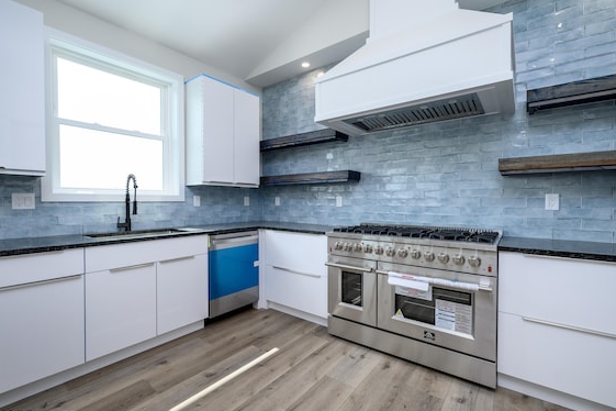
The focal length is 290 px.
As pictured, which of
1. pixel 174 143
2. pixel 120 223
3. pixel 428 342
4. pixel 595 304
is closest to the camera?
pixel 595 304

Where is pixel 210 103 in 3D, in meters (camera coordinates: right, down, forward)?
(-1.02, -1.06, 3.05)

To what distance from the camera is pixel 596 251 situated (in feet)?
5.44

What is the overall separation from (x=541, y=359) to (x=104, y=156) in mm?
3636

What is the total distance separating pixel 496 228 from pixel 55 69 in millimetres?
3764

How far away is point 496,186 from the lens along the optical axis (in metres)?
2.37

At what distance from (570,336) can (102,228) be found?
3.41 m

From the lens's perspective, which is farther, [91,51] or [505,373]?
[91,51]

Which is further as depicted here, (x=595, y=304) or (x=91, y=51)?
(x=91, y=51)

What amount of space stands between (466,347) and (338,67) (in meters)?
2.26

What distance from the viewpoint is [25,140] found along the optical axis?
185 cm

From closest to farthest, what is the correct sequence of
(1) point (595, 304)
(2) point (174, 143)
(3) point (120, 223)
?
(1) point (595, 304), (3) point (120, 223), (2) point (174, 143)

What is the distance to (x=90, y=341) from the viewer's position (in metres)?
1.95

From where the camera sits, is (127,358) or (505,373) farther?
(127,358)

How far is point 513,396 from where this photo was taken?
1829 mm

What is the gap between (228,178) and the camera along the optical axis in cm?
327

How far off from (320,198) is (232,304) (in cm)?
152

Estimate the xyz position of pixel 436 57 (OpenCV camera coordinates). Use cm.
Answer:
(85, -98, 196)

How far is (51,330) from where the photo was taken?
1784 mm

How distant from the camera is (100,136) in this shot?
264 centimetres

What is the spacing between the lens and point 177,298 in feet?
8.15

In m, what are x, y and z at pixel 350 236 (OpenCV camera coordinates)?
(0.35, 0.26, 2.45)

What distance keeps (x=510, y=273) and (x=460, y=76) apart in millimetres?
1261
